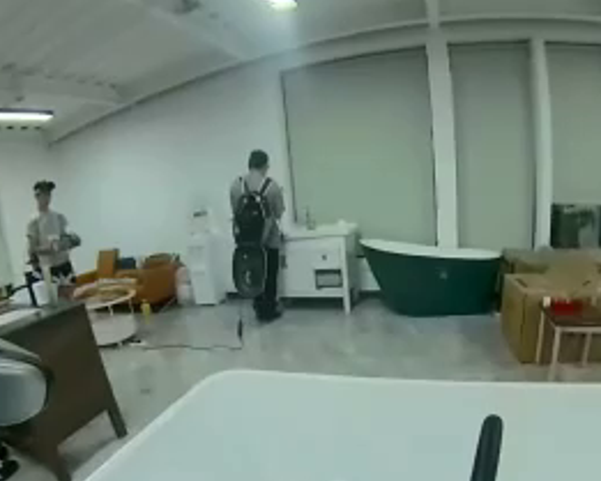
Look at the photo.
Question: Is point (199, 159) less than 6m from the camera?
Answer: yes

Question: If I'm looking through this camera, how far away is point (461, 192)?
Answer: 3.42m

Question: quick q: point (401, 159) under 7m from the cam?
Answer: yes

Question: What's the distance to point (293, 284) from the camera position?
Answer: 3.58m

Question: Could you estimate how far point (330, 325) is from the camera?
Answer: 3.04m

Question: Checking: how far is point (242, 123) from my camera right now?
Answer: 4.19m

Question: Distance from point (401, 159) to point (374, 215)?
Answer: 0.66m

Question: How far back from the lens is point (374, 215)?
Answer: 3.82m

